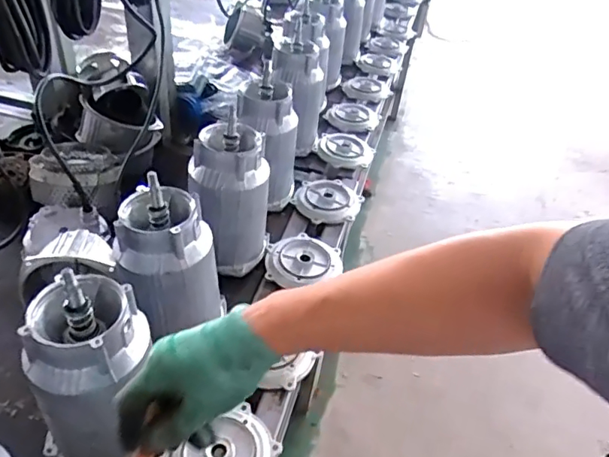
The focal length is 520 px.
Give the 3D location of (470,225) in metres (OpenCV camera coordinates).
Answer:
(0.799, -0.016, 2.488)

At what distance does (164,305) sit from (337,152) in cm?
60.9

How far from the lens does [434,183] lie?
260.7 centimetres

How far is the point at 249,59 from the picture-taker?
155.5 centimetres

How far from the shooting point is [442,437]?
5.010 ft

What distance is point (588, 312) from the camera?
11.54 inches

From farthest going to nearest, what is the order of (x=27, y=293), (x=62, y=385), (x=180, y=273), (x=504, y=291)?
(x=27, y=293) → (x=180, y=273) → (x=62, y=385) → (x=504, y=291)

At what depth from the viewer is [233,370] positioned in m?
0.409

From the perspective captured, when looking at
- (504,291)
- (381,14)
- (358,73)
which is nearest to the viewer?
(504,291)

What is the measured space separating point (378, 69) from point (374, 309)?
1219 millimetres

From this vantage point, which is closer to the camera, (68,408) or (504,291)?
(504,291)

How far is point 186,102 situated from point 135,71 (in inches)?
7.52

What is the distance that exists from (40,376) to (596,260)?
47.5 centimetres

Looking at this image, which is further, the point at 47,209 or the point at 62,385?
the point at 47,209

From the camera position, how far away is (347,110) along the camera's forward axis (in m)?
1.270

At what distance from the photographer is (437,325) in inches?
16.48

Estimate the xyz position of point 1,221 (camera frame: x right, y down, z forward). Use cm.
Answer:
(-52.4, -1.2, 89.1)

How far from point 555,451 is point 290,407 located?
3.851 feet

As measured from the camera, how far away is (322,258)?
86.3 centimetres

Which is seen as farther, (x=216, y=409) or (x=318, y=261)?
(x=318, y=261)

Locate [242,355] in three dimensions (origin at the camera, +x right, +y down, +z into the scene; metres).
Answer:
(-0.049, 0.101, 0.408)

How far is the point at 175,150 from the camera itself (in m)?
1.091

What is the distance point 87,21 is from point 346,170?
58.5 cm
